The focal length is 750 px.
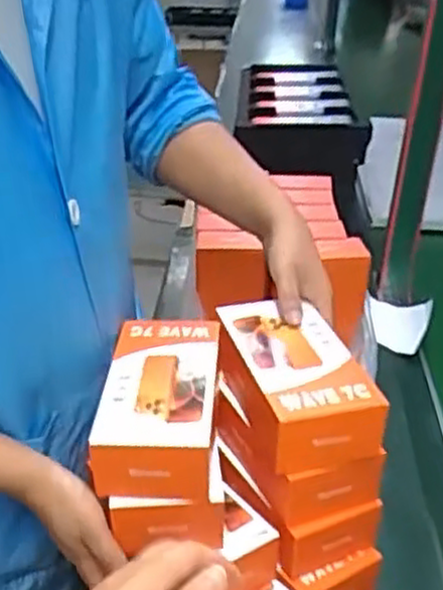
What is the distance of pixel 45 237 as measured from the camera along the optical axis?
58.3 cm

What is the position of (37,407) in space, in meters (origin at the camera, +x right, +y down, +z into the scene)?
(-0.156, 0.096, 0.619)

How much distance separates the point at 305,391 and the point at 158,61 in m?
0.379

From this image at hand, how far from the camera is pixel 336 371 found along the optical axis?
0.627 m

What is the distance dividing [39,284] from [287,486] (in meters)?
0.259

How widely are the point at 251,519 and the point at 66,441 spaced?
0.177 m

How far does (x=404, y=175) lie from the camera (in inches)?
45.79

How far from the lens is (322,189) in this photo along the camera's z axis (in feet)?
3.767

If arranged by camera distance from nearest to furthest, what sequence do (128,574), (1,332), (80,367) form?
1. (128,574)
2. (1,332)
3. (80,367)

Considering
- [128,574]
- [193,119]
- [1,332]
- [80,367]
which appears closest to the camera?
[128,574]

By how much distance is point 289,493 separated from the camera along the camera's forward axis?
0.614m

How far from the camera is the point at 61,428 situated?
0.643 metres

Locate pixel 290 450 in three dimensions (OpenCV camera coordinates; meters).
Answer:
(0.055, 0.125, 0.590)

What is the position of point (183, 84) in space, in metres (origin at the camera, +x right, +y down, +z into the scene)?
(-0.041, -0.211, 0.814)

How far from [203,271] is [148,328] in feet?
0.988

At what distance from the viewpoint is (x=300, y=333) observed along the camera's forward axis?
2.276ft

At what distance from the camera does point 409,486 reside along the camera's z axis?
0.865 metres

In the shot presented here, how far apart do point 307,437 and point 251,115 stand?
92.6 centimetres

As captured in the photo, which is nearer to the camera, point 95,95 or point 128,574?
point 128,574

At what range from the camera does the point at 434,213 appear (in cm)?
146.3

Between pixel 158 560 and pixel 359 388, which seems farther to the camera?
pixel 359 388
